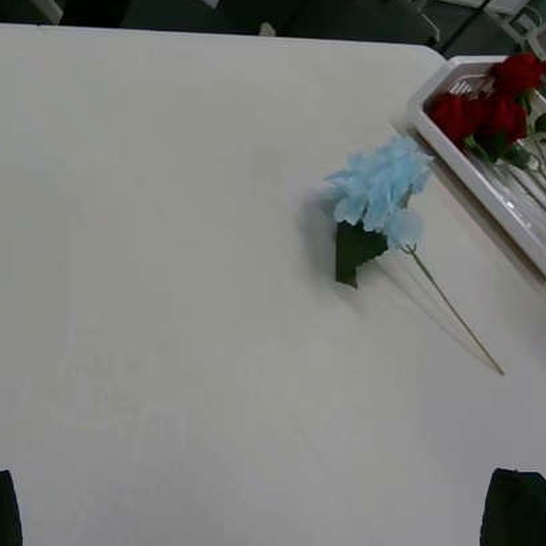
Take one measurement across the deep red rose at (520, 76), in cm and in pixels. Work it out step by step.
Real size ≈ 5.9 cm
Edges: (513, 56), (525, 90)
Size in the image = sqrt((525 - 513)^2 + (90 - 56)^2) = 36 px
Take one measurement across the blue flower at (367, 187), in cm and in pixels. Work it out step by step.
Real size ≈ 8.9 cm
Edges: (332, 182), (414, 194)
Size in the image = sqrt((414 - 332)^2 + (194 - 182)^2) = 83 px
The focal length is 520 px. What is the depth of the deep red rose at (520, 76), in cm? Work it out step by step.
Distance = focal length * real size / size in the image = 520 * 5.9 / 36 = 85.2 cm
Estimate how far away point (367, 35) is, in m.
3.083
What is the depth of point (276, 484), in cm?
35.6
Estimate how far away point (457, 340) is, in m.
0.552
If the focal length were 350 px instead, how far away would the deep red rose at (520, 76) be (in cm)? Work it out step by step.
Distance = focal length * real size / size in the image = 350 * 5.9 / 36 = 57.4 cm
